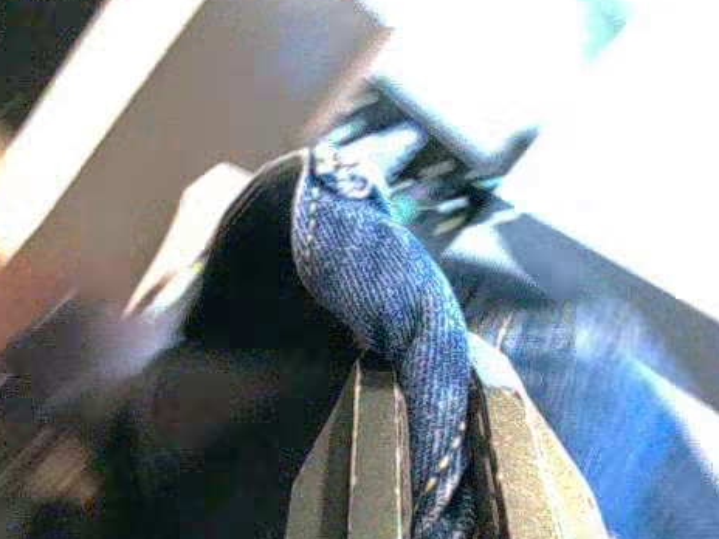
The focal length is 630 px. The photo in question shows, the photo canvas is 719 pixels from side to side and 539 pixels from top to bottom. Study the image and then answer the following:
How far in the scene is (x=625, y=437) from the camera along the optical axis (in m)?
0.098

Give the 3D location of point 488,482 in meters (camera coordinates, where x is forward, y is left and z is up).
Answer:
(0.070, -0.014, -0.024)

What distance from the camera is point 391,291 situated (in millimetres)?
84

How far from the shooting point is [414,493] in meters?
0.072

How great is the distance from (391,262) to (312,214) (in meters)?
0.018

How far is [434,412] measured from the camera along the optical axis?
77 mm

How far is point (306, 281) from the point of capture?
0.305ft

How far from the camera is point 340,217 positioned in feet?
0.317

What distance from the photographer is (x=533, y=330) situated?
0.115 metres

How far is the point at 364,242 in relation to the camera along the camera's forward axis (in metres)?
0.091

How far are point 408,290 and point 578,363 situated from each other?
4.2 cm

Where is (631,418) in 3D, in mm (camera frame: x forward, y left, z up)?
(100, -44, -24)

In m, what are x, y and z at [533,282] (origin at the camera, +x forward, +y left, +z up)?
(0.131, -0.036, -0.003)

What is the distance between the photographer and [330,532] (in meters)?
0.064
